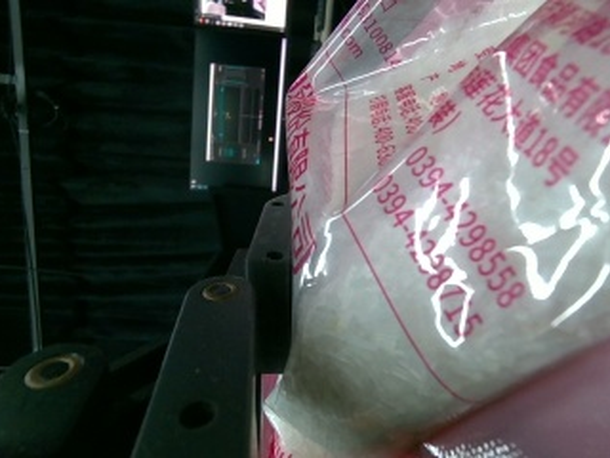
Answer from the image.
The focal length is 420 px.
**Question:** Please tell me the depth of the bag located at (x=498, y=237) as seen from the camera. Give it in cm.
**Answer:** Roughly 6 cm.

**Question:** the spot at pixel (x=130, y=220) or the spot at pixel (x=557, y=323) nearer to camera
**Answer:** The spot at pixel (x=557, y=323).

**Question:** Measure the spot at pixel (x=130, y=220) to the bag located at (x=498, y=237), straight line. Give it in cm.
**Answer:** I'd say 204 cm.

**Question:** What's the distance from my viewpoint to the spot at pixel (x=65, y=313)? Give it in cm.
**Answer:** 203 cm, roughly.

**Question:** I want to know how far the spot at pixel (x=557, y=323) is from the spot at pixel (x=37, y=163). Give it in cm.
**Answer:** I'd say 219 cm.

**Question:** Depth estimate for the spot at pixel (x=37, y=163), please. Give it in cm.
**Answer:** It's about 186 cm away.

